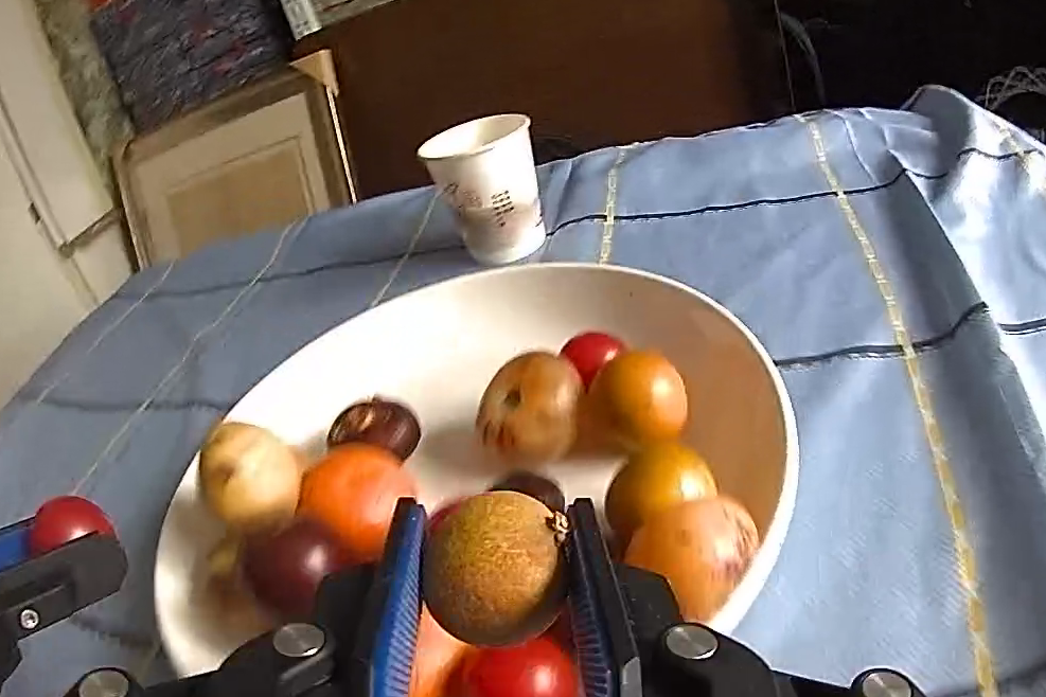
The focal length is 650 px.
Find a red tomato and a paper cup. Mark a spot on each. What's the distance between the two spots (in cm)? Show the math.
Red tomato: at (66, 518), depth ≈ 15.3 cm
Paper cup: at (478, 164), depth ≈ 38.3 cm
Offset across the image ≈ 19.6 cm
Depth offset = 38.3 − 15.3 = 23.0 cm
Total distance = √(offset across the image² + depth offset²) = √(19.6² + 23.0²) = 30.2 cm
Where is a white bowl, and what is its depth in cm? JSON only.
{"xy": [430, 345], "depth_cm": 34.0}
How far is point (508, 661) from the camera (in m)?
0.157
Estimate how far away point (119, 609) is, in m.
0.264
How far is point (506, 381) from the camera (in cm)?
26.0
